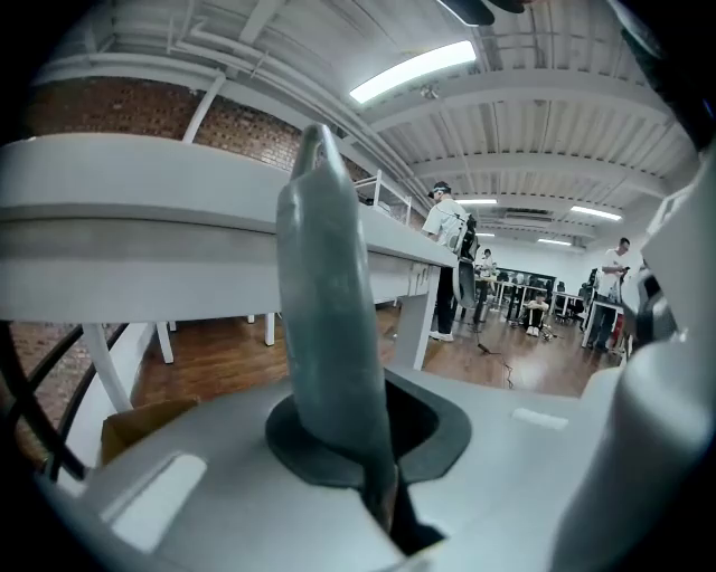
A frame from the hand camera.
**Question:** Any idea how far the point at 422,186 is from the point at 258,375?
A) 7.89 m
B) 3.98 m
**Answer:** B)

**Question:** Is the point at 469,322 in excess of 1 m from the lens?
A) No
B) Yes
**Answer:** B)

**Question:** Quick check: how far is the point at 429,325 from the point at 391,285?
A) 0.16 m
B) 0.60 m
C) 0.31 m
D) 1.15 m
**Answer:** A)

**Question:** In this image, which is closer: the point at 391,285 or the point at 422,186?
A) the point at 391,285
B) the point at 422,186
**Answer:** A)

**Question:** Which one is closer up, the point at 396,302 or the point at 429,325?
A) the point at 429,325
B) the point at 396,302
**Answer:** A)

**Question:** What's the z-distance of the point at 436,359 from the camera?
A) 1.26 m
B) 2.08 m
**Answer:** A)

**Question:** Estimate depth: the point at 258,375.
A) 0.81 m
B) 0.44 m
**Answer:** A)

